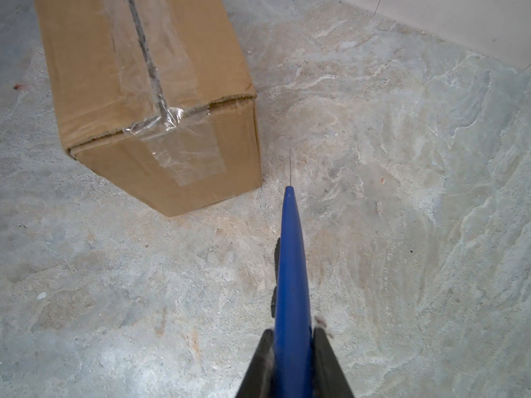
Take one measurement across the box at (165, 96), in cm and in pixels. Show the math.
Actual size ≈ 12.2 cm
Endpoints: (56, 116), (251, 81)
Size in the image = √((251 − 56)² + (116 − 81)²) = 198 px
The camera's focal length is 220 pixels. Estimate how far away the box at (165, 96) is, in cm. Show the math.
Distance from the camera = focal length × actual size / size in the image = 220 × 12.2 / 198 = 13.6 cm
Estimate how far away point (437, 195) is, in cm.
33.2
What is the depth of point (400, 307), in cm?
28.6
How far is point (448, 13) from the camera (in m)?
0.405
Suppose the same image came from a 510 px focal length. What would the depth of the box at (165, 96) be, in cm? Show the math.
Distance from the camera = focal length × actual size / size in the image = 510 × 12.2 / 198 = 31.4 cm
